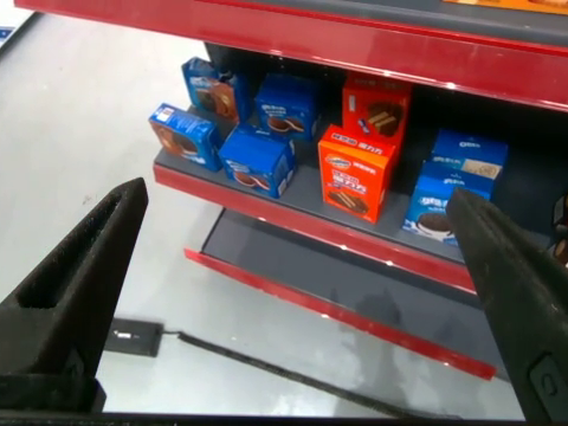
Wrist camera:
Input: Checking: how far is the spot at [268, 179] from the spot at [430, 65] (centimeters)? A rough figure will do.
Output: About 40cm
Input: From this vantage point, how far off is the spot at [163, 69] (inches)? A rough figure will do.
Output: About 68in
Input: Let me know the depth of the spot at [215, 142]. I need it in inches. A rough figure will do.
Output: About 29in
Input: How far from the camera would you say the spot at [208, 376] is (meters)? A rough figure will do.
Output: About 1.08m
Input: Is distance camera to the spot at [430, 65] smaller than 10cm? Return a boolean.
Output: False
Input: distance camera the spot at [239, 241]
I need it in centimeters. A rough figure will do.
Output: About 118cm
